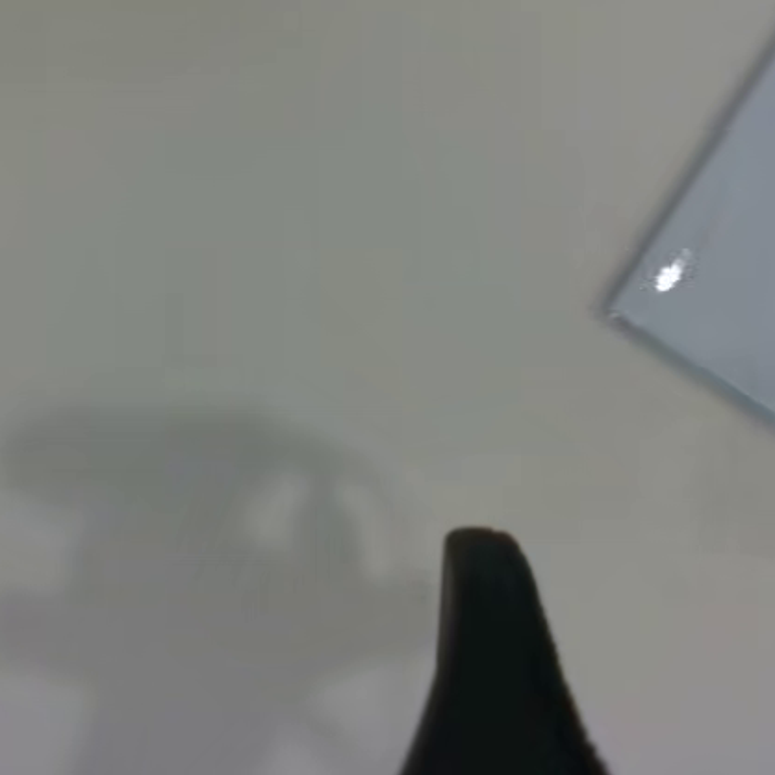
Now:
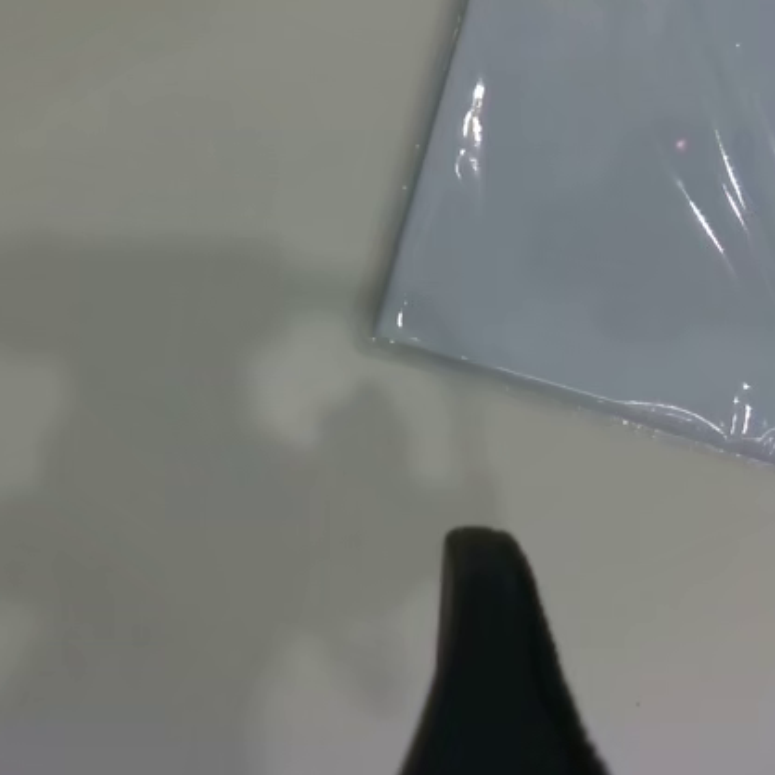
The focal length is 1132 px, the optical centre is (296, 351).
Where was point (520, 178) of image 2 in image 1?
[740, 235]
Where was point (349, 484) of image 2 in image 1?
[558, 418]
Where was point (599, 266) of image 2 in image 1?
out of view
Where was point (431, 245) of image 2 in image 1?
[662, 264]
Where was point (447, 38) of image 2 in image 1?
[709, 123]
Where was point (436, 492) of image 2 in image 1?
[622, 443]
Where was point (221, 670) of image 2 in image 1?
[429, 524]
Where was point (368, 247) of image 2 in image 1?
[615, 253]
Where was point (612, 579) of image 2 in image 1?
[741, 550]
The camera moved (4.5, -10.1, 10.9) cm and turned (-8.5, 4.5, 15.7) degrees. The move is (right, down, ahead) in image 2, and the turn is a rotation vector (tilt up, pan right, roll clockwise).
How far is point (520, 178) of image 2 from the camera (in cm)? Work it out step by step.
Match in image 1: (740, 235)
Lens distortion: small
Corrected for the turn = (740, 235) rotated by (8.5, -4.5, -15.7) degrees = (584, -38)
Parallax in y = -38 − 178 = -216 px
Pixels from centre = -38 − 351 = -389 px
Depth = (focal length × move down − pixels from centre × move ahead) ÷ parallax = (1132 × (-10.1) − (-389) × 10.9) ÷ (-216) = (-11433.2 − (-4240.1)) ÷ (-216) = -7193.1 ÷ (-216) = 33.3 cm
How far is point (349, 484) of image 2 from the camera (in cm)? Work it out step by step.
Match in image 1: (558, 418)
Lens distortion: small
Corrected for the turn = (558, 418) rotated by (8.5, -4.5, -15.7) degrees = (454, 191)
Parallax in y = 191 − 484 = -293 px
Pixels from centre = 191 − 351 = -160 px
Depth = (focal length × move down − pixels from centre × move ahead) ÷ parallax = (1132 × (-10.1) − (-160) × 10.9) ÷ (-293) = (-11433.2 − (-1744)) ÷ (-293) = -9689.2 ÷ (-293) = 33.1 cm
